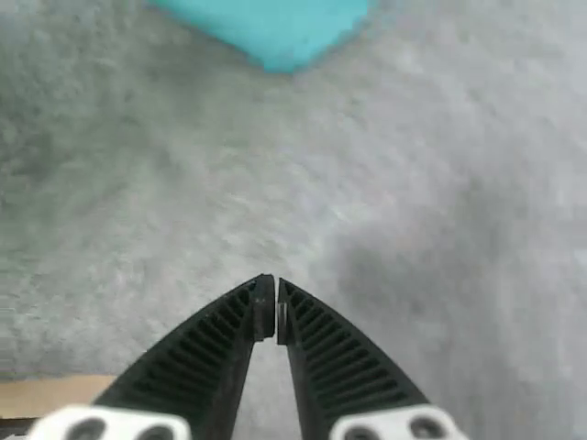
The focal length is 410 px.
- 3D dist the spot at pixel (168, 176) to the spot at pixel (465, 84): 14 centimetres
- farther of the spot at pixel (236, 62) and the spot at pixel (389, 375): the spot at pixel (236, 62)
- farther-by the spot at pixel (449, 327) vs the spot at pixel (168, 176): 3 centimetres
- depth reading for the spot at pixel (369, 78): 19 centimetres
